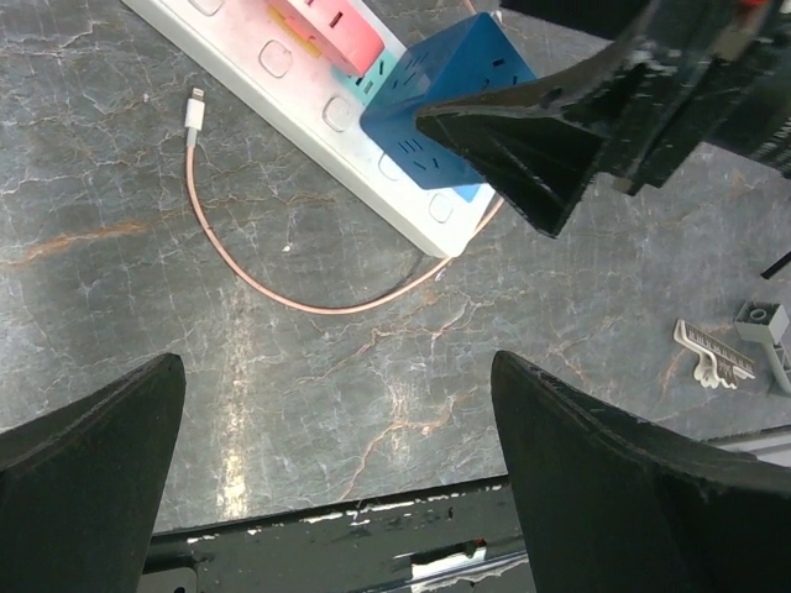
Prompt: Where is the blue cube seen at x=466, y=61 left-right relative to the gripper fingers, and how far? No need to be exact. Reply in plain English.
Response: For the fingers to line up with the blue cube seen at x=466, y=61, the hand should shift 6 centimetres to the right.

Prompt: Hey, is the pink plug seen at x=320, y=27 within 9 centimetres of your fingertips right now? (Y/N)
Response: N

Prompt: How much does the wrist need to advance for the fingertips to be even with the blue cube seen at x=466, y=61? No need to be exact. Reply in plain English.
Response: Projected onto the approach axis, the distance from the fingertips to the blue cube seen at x=466, y=61 comes to 16 centimetres.

